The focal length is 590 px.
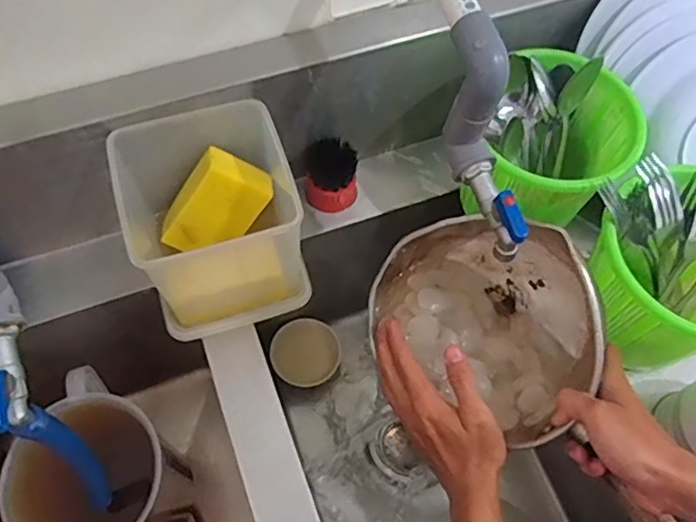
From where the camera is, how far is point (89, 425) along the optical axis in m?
0.568

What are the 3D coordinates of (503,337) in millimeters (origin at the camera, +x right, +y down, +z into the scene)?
(141, 69, 536)

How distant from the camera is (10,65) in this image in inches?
17.84

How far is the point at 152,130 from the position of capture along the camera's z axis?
0.501m

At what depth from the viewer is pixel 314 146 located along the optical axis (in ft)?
1.939

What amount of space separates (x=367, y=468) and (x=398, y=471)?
0.133ft

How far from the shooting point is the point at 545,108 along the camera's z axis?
0.558 metres

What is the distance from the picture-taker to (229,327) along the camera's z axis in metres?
0.568

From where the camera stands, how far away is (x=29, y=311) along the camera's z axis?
1.950ft

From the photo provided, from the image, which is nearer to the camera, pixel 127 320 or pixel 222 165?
pixel 222 165

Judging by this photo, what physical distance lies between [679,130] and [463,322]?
1.026 feet

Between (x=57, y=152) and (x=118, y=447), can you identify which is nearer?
(x=57, y=152)

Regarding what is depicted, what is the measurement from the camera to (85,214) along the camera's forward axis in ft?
1.877

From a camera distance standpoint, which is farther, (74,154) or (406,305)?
(406,305)

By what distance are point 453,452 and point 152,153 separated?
1.177 ft

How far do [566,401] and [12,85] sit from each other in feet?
1.617

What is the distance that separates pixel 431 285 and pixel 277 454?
8.24 inches

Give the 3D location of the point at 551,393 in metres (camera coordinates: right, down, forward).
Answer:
(0.176, 0.115, 0.511)

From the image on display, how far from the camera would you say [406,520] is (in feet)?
2.425

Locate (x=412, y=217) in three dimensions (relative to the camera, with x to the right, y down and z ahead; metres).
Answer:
(0.075, -0.051, 0.684)

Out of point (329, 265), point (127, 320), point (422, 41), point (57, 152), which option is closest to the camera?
point (57, 152)

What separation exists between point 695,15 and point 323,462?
64.6cm

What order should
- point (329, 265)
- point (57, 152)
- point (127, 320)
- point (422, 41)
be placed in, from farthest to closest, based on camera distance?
point (329, 265) → point (127, 320) → point (422, 41) → point (57, 152)
